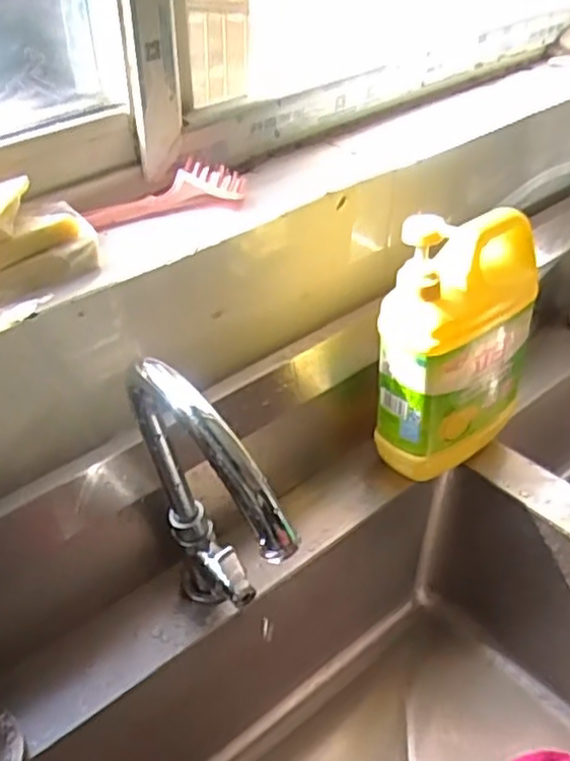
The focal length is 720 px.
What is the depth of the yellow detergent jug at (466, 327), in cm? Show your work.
Edges: (478, 216), (425, 481)
Real size ≈ 23.3 cm
Apparent size = √((478 - 425)² + (481 - 216)²) = 270 px
Distance from the camera = focal length × real size / apparent size = 720 × 23.3 / 270 = 62.1 cm
